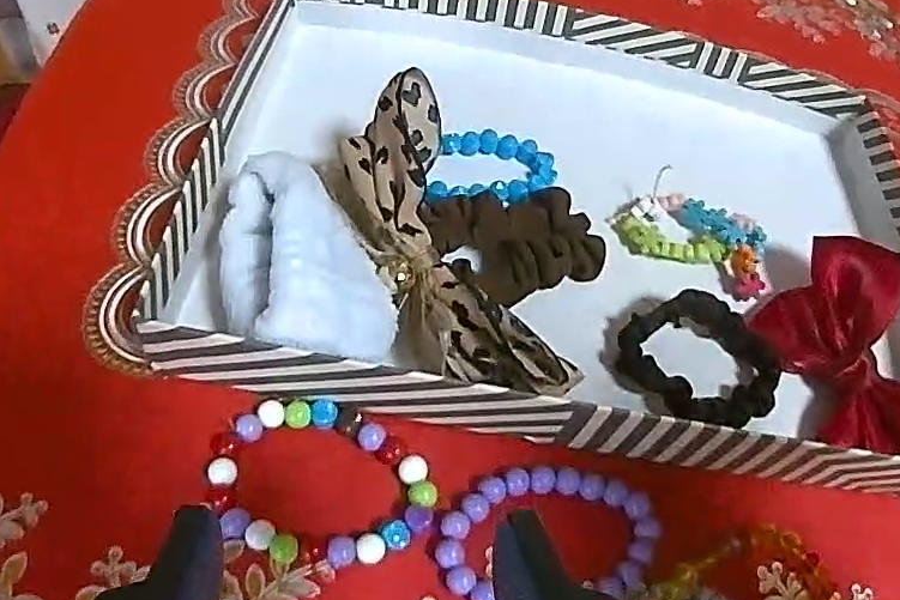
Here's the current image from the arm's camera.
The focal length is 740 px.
### Any idea how wide the white cloth at pixel (300, 282) is (cm)? No need to be exact.
6 cm

### If you stretched a string from the red satin bow at pixel (826, 325) straight to the striped tray at pixel (173, 346), how long would it be (cm)? No need to be exact.
26 cm

